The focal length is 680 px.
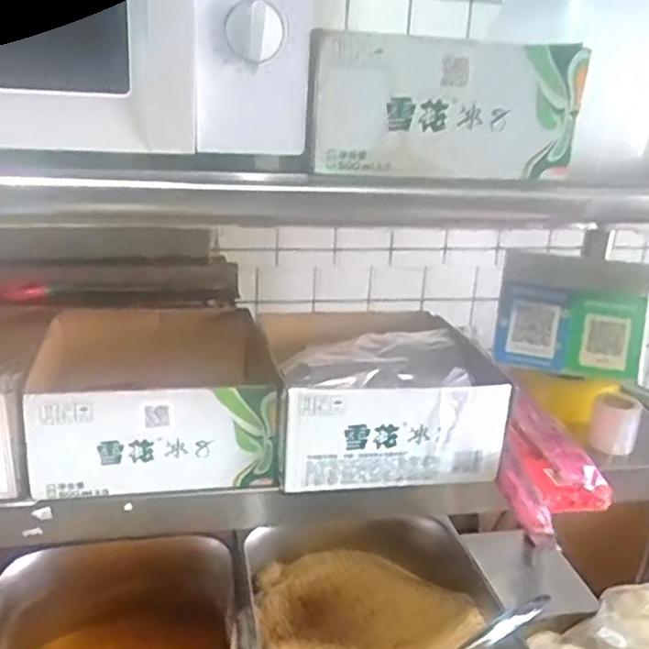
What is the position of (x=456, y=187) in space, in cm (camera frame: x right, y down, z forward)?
(10.5, -10.9, 54.2)

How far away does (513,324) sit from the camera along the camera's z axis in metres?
0.84

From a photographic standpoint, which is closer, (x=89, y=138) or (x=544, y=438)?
(x=89, y=138)

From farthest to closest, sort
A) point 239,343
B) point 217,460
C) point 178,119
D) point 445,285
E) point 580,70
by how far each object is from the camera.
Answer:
1. point 445,285
2. point 239,343
3. point 217,460
4. point 580,70
5. point 178,119

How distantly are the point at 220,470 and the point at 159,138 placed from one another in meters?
0.29

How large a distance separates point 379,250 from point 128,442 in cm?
72.2

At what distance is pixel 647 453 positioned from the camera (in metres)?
0.72

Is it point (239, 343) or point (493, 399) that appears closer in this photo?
point (493, 399)

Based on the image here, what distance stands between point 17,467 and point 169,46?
1.179ft

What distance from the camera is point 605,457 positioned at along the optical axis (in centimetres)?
73.6

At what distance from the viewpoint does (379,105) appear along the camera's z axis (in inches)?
19.57

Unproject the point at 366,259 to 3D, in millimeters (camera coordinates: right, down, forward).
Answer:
(74, -115, 1214)

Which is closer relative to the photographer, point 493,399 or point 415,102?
point 415,102

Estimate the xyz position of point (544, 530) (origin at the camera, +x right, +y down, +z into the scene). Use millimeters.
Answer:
(180, 168, 557)

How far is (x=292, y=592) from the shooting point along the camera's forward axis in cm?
78.7

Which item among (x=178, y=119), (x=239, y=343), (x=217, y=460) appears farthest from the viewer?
(x=239, y=343)

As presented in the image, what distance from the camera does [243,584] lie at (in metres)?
0.72

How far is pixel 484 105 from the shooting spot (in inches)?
20.08

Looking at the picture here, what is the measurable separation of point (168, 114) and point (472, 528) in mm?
795

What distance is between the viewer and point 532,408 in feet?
2.34

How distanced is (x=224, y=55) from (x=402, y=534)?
2.007 feet

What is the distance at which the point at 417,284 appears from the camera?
1260 mm

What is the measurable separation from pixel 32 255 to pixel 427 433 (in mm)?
497
